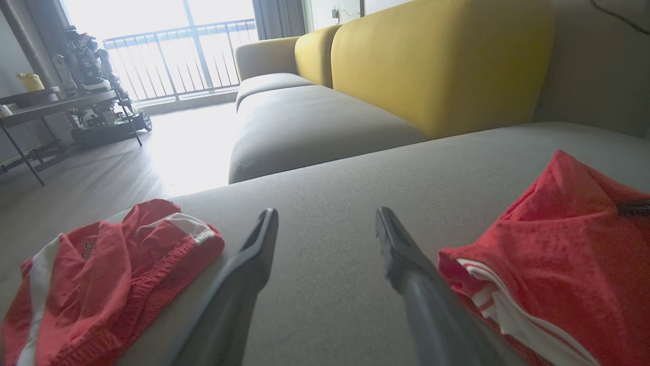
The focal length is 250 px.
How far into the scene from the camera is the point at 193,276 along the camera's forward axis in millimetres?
251

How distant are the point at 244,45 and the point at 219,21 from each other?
1.02 m

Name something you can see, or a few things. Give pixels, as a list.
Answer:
- table [46,101]

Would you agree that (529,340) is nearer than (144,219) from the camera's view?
Yes

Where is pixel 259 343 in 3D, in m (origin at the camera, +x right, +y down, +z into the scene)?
(-0.049, 0.132, 0.193)

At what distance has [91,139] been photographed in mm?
2145

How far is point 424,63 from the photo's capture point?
69.2 centimetres

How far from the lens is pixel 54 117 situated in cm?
206.3

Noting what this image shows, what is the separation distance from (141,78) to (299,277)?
3.81 meters

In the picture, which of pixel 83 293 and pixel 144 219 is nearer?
pixel 83 293

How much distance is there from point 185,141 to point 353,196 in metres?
2.02

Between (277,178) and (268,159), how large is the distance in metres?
0.21

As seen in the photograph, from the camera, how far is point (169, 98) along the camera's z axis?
10.534 ft

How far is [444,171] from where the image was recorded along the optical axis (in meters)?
0.38

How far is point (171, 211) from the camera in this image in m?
0.36

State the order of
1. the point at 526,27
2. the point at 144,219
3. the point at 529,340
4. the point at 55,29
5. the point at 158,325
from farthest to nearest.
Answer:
1. the point at 55,29
2. the point at 526,27
3. the point at 144,219
4. the point at 158,325
5. the point at 529,340

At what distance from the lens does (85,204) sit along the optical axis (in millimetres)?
1243

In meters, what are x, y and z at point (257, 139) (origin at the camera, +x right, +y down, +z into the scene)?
(-0.186, -0.103, 0.711)
